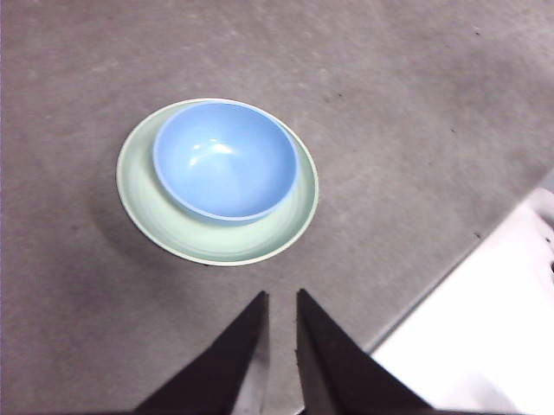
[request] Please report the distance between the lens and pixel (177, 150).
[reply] Around 39.9 cm.
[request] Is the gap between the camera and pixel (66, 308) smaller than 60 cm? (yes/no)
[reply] yes
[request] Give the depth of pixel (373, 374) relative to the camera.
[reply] 7.6 cm or so.
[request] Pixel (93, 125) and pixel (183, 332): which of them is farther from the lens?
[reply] Looks like pixel (93, 125).
